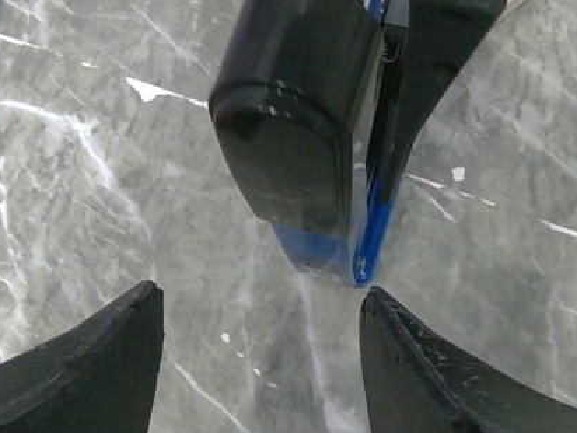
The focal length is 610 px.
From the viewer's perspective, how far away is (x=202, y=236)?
28.5 cm

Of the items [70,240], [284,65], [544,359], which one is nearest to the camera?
[284,65]

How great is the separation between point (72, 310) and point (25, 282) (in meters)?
0.029

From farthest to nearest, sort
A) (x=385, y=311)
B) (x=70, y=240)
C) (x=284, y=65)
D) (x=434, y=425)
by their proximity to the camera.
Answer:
1. (x=70, y=240)
2. (x=385, y=311)
3. (x=284, y=65)
4. (x=434, y=425)

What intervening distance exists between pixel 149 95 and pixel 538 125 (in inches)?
7.57

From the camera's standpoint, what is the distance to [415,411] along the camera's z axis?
8.7 cm

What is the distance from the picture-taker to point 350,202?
136 mm

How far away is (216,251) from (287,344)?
55 millimetres

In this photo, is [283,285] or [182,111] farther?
[182,111]

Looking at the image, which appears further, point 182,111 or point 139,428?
point 182,111

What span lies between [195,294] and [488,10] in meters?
0.183

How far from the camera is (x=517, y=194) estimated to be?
0.270 meters

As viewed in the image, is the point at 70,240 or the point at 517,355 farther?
the point at 70,240

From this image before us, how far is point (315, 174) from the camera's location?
11.8cm

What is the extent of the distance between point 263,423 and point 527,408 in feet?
0.630

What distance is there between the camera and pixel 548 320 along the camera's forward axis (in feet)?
0.820

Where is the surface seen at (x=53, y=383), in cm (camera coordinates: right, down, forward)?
(-3.3, 2.4, 8.5)

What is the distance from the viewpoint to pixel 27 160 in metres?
0.313

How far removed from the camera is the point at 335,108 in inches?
3.99

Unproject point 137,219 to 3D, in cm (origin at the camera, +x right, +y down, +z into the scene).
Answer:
(-7.3, 0.1, 29.2)

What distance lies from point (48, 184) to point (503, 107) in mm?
227

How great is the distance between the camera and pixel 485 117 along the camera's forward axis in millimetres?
284

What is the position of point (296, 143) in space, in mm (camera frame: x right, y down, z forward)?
(1, -13, 108)
